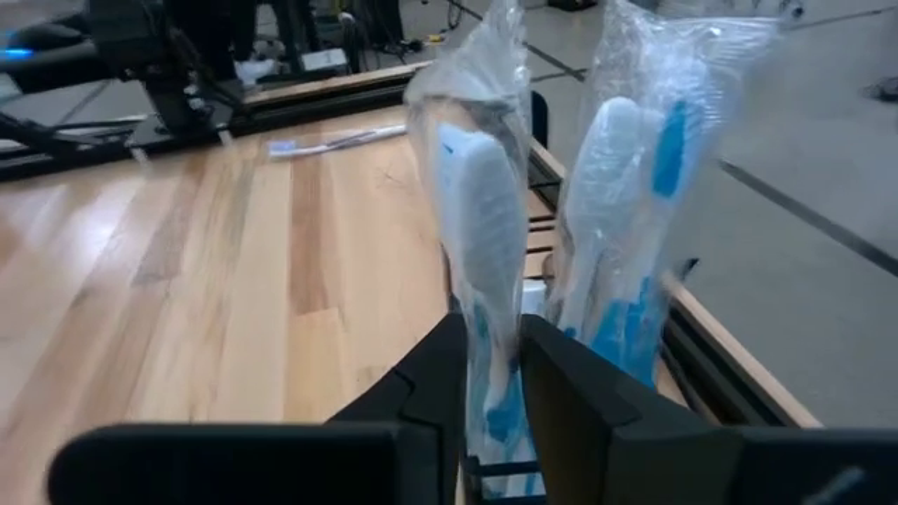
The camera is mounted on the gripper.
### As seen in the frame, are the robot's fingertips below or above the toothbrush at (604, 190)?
below

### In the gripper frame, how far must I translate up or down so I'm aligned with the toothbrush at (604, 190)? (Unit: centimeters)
up 3.0 centimeters

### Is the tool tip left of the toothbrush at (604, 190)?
yes

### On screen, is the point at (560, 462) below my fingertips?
yes

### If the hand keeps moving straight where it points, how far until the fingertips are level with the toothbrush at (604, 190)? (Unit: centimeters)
approx. 2.0 centimeters

